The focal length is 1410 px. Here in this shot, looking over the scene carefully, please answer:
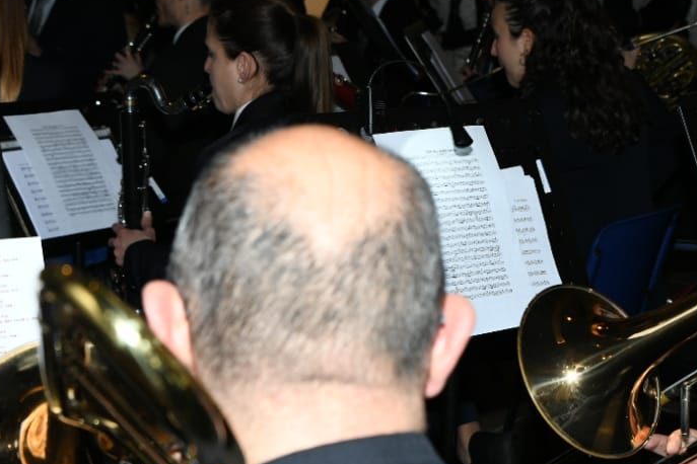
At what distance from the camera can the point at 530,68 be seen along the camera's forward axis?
13.1 feet

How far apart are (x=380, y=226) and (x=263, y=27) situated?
2.61m

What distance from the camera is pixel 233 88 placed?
367cm

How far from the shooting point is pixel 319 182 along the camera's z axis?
109cm

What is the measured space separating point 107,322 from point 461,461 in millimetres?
2921

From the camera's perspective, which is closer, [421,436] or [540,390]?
[421,436]

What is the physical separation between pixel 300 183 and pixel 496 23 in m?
3.08

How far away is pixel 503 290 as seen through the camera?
9.05 feet

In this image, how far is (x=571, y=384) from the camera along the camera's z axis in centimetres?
209

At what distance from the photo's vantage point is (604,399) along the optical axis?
6.88 feet

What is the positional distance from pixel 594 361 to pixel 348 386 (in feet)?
3.57

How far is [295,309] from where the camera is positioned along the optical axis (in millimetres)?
1060

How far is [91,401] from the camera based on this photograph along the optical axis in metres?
1.20

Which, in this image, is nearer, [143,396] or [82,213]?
[143,396]

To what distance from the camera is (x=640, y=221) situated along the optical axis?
352 centimetres

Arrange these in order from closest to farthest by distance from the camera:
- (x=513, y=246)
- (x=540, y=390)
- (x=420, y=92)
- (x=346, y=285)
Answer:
(x=346, y=285), (x=540, y=390), (x=513, y=246), (x=420, y=92)

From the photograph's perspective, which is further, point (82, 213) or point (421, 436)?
point (82, 213)

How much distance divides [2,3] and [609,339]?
282 centimetres

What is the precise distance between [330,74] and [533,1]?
66cm

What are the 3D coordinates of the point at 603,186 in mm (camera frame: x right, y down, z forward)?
(700, -126, 3847)

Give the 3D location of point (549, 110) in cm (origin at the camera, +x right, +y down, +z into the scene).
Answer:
(55, -33, 384)

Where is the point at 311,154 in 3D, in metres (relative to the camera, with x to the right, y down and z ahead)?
(-0.03, -0.06, 1.12)

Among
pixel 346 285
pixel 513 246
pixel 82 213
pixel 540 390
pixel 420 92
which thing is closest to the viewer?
pixel 346 285
